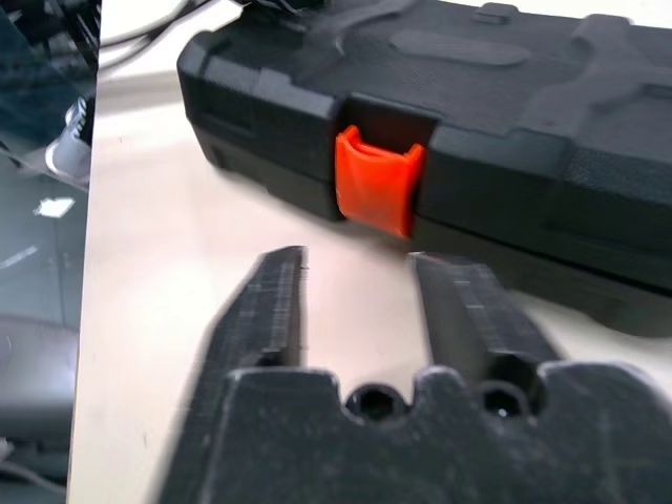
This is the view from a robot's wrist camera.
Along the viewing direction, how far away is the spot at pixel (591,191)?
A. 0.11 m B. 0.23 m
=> A
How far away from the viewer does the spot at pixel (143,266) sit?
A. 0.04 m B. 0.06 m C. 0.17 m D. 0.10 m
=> C
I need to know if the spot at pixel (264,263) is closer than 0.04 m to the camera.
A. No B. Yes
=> A
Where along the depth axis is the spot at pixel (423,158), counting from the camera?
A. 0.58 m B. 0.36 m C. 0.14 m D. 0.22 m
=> C
